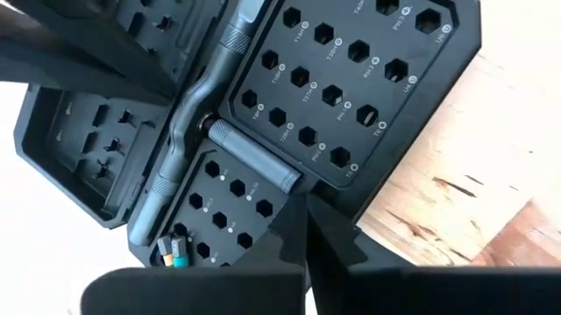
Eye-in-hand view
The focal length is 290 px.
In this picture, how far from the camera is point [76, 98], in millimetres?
157 millimetres, roughly.

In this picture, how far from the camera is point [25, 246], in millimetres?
207 millimetres, roughly.

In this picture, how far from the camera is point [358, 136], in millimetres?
98 millimetres, roughly.

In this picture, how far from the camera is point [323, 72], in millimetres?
101 millimetres, roughly.

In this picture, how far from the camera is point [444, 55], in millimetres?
86 millimetres, roughly.

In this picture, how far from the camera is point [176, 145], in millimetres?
120 millimetres, roughly.

